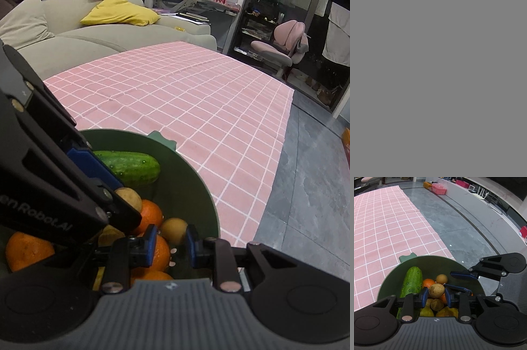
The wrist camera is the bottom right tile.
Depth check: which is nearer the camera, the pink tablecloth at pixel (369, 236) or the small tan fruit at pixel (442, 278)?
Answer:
small tan fruit
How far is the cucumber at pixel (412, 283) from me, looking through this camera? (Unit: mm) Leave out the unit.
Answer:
149
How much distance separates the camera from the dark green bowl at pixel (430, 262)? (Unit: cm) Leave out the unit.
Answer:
20.0
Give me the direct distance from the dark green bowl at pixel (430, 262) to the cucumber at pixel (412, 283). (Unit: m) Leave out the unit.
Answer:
0.066
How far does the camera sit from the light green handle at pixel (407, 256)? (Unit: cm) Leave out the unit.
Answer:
17.8
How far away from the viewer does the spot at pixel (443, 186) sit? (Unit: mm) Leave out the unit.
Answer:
1531
